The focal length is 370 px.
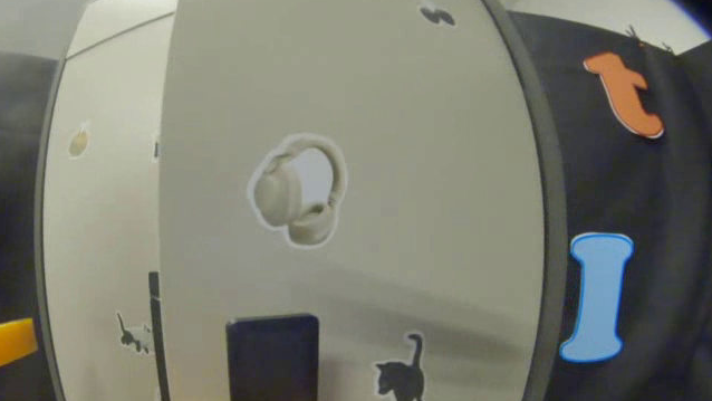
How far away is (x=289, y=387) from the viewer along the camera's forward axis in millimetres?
100

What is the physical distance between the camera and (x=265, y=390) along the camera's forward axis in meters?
0.097

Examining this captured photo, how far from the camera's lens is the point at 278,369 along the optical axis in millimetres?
101

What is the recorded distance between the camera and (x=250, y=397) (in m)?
0.095

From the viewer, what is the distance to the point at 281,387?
0.100m

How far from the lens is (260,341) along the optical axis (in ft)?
0.332

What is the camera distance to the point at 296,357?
104mm
